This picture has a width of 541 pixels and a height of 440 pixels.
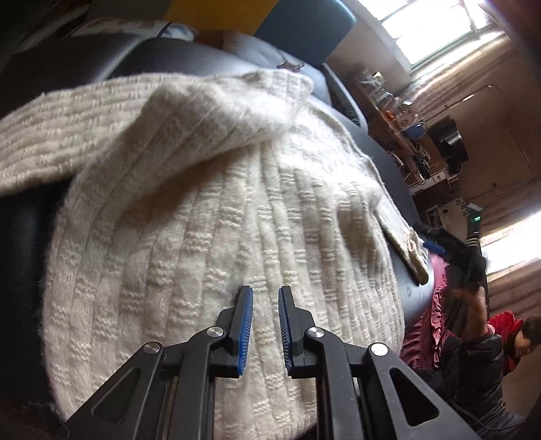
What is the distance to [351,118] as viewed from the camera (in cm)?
66.0

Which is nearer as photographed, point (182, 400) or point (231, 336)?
point (182, 400)

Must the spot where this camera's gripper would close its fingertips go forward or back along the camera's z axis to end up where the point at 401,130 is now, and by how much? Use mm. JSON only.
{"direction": "forward", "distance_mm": 1135}

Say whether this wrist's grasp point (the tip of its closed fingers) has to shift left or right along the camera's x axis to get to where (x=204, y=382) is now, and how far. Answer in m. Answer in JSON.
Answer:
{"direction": "left", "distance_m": 0.020}

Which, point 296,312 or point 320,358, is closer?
point 320,358

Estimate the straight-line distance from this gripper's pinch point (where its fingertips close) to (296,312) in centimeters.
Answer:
3.7

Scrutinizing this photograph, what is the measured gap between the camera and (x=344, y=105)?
68.0 cm

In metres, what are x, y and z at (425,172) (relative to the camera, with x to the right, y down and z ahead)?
(1.441, -0.572, 1.442)

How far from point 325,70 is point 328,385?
3.643ft

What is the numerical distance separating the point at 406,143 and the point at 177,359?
64.61 inches

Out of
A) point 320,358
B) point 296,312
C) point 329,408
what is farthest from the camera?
point 296,312

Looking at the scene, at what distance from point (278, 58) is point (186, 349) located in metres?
0.850

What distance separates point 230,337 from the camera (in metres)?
0.075

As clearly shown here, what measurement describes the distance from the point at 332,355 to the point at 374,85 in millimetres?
1476

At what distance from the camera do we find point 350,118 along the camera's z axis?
66.2cm

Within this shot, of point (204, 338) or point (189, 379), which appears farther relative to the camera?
point (204, 338)

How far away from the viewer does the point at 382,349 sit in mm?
64

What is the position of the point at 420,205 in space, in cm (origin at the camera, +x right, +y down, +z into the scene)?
(200.6, -38.9, 220.5)

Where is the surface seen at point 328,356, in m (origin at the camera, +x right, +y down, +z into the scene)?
(0.021, 0.043, 0.063)

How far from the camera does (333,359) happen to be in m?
0.062

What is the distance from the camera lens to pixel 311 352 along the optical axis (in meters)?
0.072

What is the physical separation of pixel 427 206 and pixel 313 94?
7.959 ft

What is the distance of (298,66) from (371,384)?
91.1 cm

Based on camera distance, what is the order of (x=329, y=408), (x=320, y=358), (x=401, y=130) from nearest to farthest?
(x=329, y=408) → (x=320, y=358) → (x=401, y=130)

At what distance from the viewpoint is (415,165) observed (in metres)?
1.360

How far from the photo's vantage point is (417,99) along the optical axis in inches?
40.02

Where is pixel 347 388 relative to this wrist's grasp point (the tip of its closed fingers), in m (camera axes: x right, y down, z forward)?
(0.024, 0.012, -0.082)
